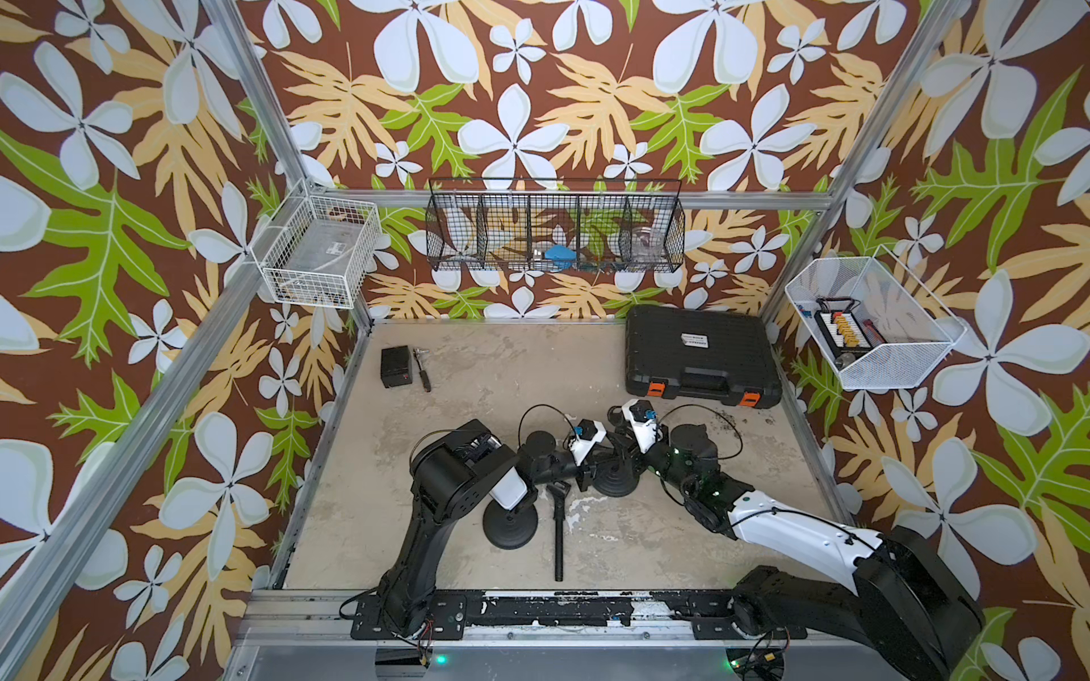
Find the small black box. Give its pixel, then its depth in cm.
(395, 367), 107.7 cm
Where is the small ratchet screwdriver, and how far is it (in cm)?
(418, 353), 113.4 cm
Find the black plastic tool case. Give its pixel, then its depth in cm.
(695, 350), 107.4 cm
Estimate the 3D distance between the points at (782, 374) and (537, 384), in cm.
70.2
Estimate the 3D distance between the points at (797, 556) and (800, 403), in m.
0.694
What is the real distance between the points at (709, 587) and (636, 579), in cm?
13.8
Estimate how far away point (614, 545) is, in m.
0.841
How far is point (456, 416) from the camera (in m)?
1.032
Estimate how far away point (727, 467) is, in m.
0.948
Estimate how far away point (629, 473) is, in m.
0.756
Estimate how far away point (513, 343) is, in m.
1.183
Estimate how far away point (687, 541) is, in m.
0.850
